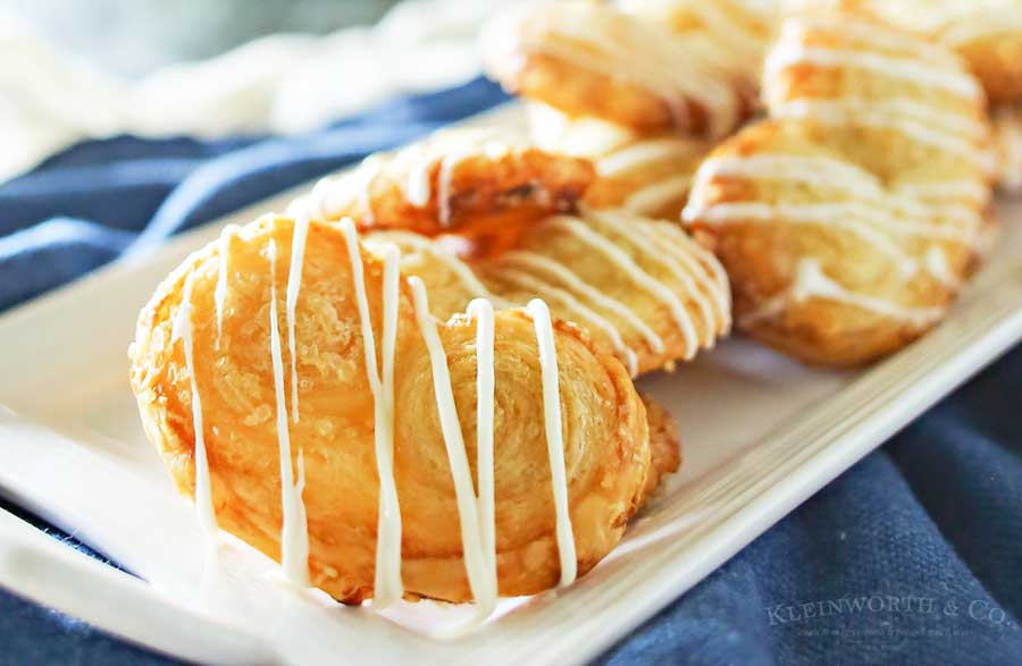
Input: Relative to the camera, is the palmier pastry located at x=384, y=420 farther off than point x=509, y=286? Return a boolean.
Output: False
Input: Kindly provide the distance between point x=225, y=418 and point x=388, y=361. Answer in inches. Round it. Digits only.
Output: 1
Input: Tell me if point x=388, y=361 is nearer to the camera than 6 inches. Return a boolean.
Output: False
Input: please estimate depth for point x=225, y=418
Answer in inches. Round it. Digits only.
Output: 10
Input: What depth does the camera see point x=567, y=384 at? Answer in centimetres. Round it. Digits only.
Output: 26
